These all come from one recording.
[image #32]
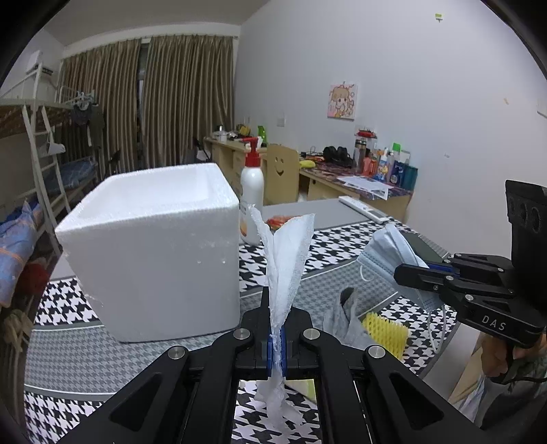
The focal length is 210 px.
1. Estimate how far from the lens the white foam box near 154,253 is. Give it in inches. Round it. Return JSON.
{"result_in": 6}
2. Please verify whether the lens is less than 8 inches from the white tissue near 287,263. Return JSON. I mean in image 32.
{"result": true}
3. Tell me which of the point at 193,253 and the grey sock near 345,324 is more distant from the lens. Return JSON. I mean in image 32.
{"result": "grey sock near 345,324"}
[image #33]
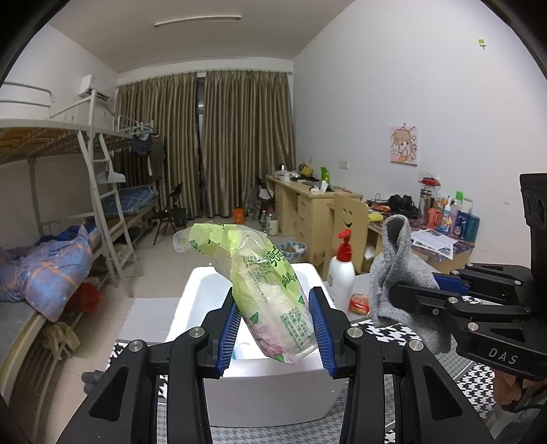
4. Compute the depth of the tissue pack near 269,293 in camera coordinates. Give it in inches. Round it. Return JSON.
{"result_in": 4}
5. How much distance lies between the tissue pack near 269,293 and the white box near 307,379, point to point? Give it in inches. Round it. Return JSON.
{"result_in": 4}
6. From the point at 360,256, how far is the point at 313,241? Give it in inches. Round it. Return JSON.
{"result_in": 31}
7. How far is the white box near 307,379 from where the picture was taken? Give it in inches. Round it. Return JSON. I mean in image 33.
{"result_in": 6}
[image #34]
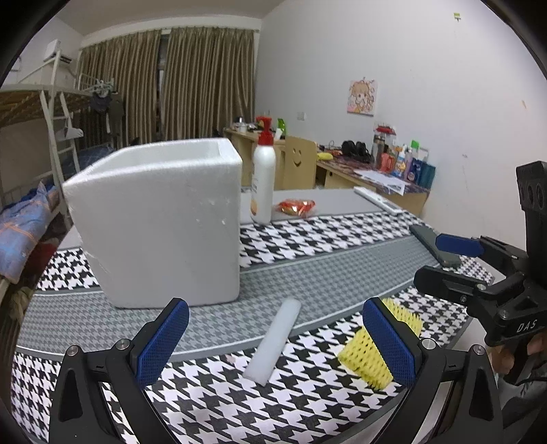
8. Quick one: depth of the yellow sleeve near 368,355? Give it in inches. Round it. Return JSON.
{"result_in": 7}
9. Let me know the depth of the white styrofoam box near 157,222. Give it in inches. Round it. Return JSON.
{"result_in": 6}
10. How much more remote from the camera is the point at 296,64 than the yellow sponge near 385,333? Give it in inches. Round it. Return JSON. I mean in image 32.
{"result_in": 55}
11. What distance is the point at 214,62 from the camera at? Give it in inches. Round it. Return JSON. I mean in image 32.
{"result_in": 101}
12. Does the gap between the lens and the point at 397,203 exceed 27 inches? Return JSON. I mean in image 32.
{"result": true}
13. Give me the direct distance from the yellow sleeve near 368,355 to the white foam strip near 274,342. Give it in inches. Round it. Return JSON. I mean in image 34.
{"result_in": 4}
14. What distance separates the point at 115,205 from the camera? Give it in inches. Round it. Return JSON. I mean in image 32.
{"result_in": 9}
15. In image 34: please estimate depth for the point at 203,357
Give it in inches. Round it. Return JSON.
{"result_in": 7}
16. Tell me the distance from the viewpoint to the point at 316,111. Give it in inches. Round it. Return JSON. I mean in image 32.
{"result_in": 64}
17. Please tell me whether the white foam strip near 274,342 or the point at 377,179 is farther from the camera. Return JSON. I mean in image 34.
{"result": "point at 377,179"}
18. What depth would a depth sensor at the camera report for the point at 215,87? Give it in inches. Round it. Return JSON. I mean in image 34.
{"result_in": 111}
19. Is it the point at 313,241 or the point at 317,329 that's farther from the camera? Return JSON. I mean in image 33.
{"result": "point at 313,241"}
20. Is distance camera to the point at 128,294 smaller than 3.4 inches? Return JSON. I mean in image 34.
{"result": false}
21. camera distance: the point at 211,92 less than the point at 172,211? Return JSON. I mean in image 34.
{"result": false}
